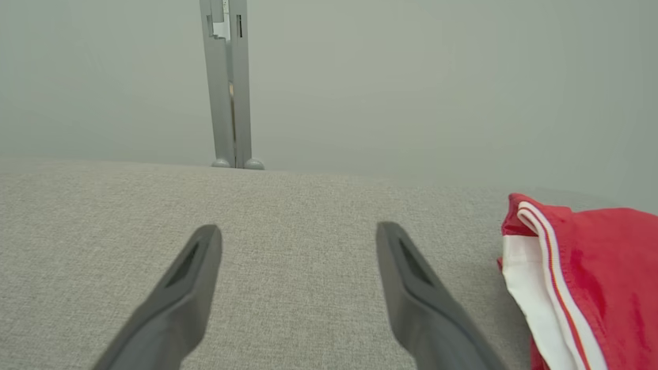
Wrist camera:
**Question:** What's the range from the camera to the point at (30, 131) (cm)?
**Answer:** 72.9 cm.

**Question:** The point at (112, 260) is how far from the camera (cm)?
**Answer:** Estimated at 28.0 cm.

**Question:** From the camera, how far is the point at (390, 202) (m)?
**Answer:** Roughly 0.404 m.

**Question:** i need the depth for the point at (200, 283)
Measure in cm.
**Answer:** About 8.3 cm from the camera.

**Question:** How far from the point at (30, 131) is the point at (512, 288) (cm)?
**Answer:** I'd say 88.4 cm.

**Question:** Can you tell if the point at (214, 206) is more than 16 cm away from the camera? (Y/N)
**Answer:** Y

